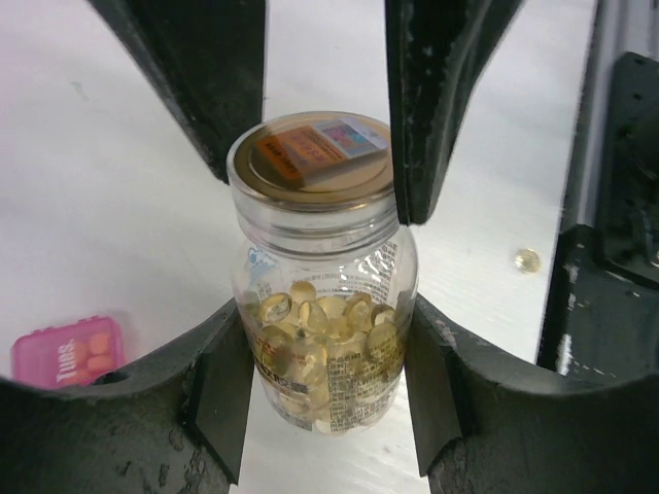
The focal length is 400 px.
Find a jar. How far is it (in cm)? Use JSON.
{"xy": [322, 279], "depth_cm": 8.6}
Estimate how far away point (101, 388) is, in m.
0.06
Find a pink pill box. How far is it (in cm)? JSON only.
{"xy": [66, 349], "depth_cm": 16.6}
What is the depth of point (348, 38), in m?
0.29
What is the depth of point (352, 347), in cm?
9.8
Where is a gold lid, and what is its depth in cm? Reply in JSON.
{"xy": [313, 154], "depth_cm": 8.4}
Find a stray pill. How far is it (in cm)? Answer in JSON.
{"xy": [528, 261], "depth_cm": 24.1}
